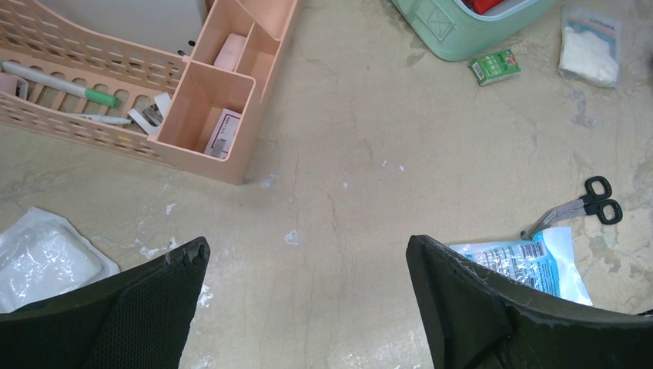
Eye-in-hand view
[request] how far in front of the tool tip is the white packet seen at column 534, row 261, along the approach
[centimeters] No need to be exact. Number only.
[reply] 10
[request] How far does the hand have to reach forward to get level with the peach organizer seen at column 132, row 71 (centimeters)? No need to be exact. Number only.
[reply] 24
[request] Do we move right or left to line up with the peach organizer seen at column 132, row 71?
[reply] left
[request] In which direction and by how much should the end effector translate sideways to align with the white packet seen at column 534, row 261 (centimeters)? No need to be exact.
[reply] right by 23
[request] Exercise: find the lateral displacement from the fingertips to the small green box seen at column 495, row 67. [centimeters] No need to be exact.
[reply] right by 22
